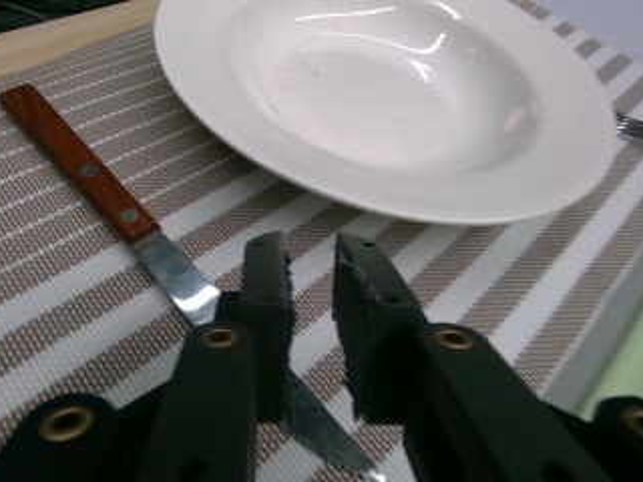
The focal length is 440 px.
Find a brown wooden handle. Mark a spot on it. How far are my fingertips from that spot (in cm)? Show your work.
Where the fingertips would meet: at (310, 266), depth ≈ 11.2 cm
Brown wooden handle: at (25, 103), depth ≈ 18.3 cm
Forward = object depth - fingertip depth = 18.3 - 11.2 = 7.1 cm
Right of the fingertips ≈ -11.4 cm
Down from the fingertips ≈ -6.5 cm
Total distance = √(forward² + right² + down²) = √(7.1² + (-11.4)² + (-6.5)²) = 14.9 cm
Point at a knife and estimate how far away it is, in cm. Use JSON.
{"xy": [310, 426], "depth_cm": 13.2}
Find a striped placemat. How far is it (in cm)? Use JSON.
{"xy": [9, 314], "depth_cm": 13.8}
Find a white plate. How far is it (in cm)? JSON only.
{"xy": [420, 105], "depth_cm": 22.4}
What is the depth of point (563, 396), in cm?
14.7
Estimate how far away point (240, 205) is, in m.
0.18
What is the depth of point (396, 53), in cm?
24.3
